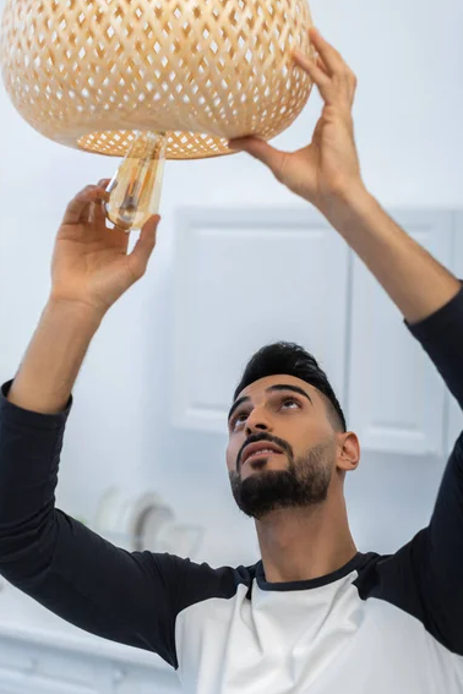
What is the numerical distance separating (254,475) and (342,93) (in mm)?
622

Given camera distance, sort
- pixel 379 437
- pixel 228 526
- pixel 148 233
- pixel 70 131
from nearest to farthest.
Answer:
pixel 70 131, pixel 148 233, pixel 379 437, pixel 228 526

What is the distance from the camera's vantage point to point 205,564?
138cm

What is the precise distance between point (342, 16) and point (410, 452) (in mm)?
1301

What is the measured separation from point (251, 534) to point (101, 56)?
2168mm

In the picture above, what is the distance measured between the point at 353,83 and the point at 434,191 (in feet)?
5.43

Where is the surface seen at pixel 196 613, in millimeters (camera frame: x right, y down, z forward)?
(-52, 394, 1272)

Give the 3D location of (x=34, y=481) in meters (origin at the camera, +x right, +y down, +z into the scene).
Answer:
(-0.25, 0.17, 1.11)

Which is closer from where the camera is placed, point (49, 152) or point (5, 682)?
point (5, 682)

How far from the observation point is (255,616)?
1231 millimetres

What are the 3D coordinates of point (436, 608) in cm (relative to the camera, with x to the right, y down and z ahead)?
(27, 34, 112)

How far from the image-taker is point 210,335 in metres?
2.35

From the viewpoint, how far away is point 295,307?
2.27 metres

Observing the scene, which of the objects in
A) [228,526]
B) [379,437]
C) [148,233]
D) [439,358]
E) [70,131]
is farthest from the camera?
[228,526]

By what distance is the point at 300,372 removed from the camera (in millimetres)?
1499

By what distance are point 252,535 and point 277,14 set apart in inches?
84.7

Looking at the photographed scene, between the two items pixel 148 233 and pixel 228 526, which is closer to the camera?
pixel 148 233

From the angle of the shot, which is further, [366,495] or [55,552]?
[366,495]

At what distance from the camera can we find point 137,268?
1076 millimetres

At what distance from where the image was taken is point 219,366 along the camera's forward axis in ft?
7.81

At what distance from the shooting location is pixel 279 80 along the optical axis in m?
0.70

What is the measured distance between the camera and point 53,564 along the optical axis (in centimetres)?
119

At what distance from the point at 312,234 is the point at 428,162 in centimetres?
45
